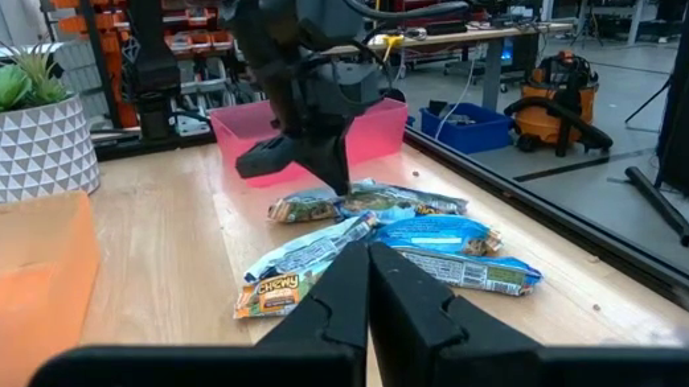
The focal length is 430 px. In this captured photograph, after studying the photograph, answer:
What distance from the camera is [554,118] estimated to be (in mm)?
2793

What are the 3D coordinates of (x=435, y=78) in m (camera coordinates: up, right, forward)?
(1.259, 0.991, 4.692)

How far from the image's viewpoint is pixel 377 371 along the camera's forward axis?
0.288 metres

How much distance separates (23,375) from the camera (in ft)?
0.867

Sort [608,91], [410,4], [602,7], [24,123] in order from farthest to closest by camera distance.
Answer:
[602,7], [410,4], [608,91], [24,123]

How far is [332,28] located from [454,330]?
300 millimetres

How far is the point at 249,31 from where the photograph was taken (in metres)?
0.359

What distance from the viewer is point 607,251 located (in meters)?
0.393

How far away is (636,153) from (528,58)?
3.824ft

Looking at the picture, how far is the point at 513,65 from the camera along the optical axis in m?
3.633

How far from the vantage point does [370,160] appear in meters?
0.634

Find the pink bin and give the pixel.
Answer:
(361, 130)

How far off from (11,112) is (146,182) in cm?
18.5

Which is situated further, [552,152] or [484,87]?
[484,87]

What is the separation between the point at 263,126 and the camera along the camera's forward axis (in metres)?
0.725

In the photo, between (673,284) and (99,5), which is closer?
(673,284)

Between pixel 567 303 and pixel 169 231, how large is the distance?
1.294 feet

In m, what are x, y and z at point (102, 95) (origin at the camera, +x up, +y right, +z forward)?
(0.644, -1.593, 2.711)
